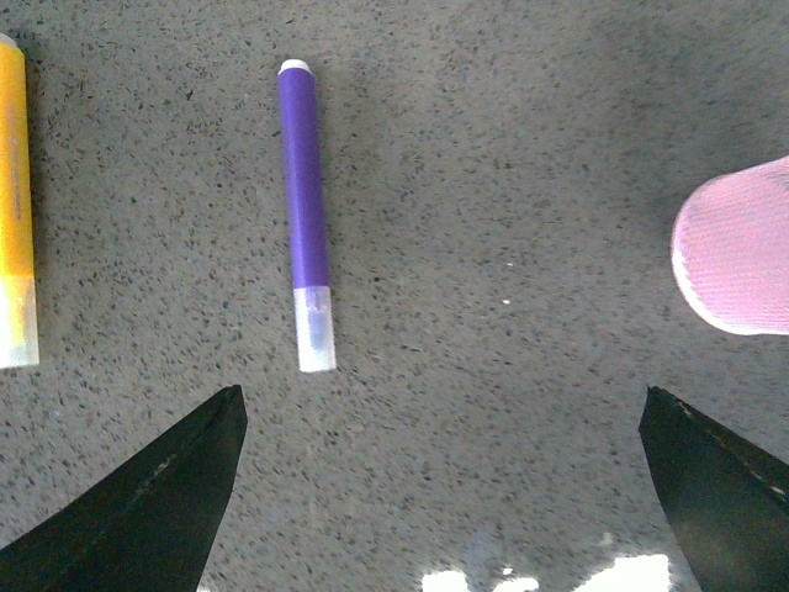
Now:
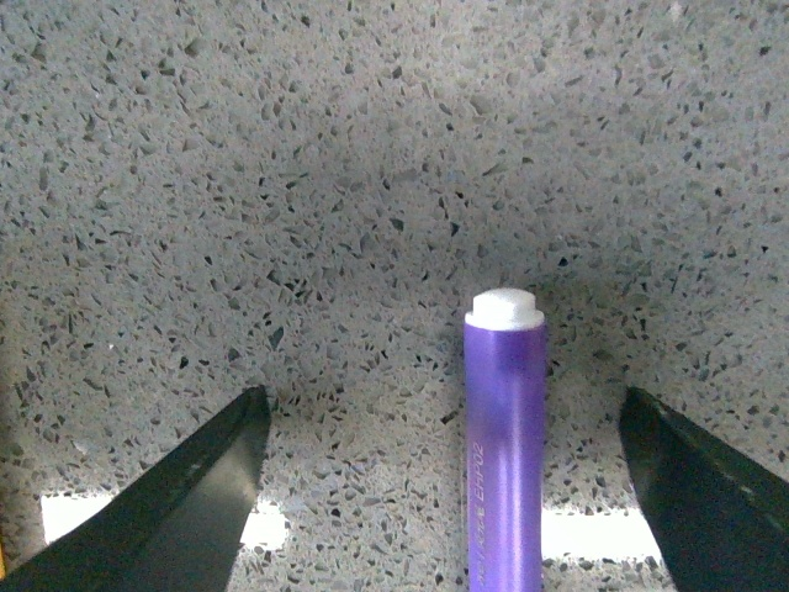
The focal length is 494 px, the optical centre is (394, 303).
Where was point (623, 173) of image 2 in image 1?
[347, 22]
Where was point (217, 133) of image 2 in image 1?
out of view
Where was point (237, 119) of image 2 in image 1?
out of view
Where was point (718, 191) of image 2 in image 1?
[389, 31]
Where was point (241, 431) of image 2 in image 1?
on the gripper
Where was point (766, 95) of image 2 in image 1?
out of view
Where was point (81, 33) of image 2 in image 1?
out of view
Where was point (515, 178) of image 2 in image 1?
[300, 22]
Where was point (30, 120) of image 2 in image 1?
out of view
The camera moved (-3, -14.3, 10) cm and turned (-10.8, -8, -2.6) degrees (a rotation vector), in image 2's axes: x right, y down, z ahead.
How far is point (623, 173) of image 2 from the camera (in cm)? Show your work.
Same point in image 1: (347, 22)
Lens distortion: small
With the camera's turn undone = (347, 22) rotated by (10.8, 8, 2.6) degrees = (431, -118)
Shift in y = -118 − 173 = -291 px
Pixels from centre = -118 − 303 = -421 px
Depth = (focal length × move down − pixels from centre × move ahead) / shift = (494 × (-14.3) − (-421) × 10) / (-291) = (-7064.2 − (-4210)) / (-291) = -2854.2 / (-291) = 9.8 cm
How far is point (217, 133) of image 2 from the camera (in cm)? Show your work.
Same point in image 1: out of view, so can't triangulate
Estimated depth ≈ 9.7 cm
